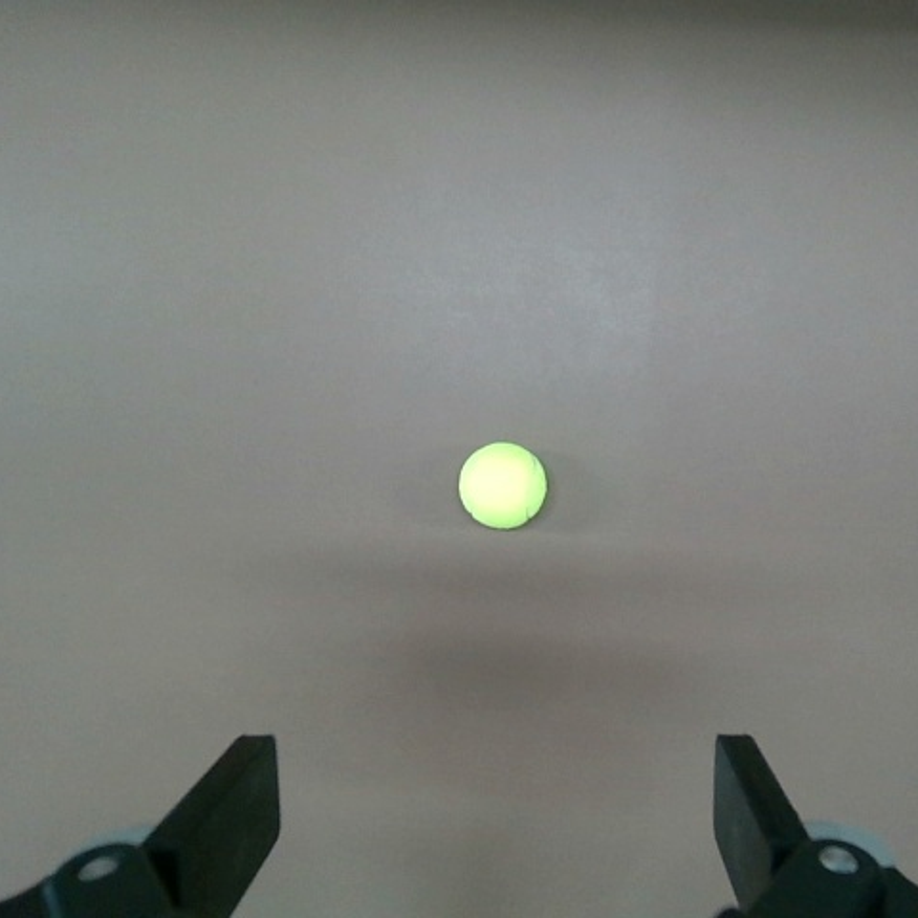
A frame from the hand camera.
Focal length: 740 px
### Give the up/down error between the gripper's forward axis and the yellow-green tennis ball at <503, 482>, measured in the wrist camera view. I need it in centimetres.
Up 1.7 cm

### What's the depth of the yellow-green tennis ball at <503, 482> in this frame?
[A] 153.4 cm
[B] 54.9 cm
[C] 91.8 cm
[B]

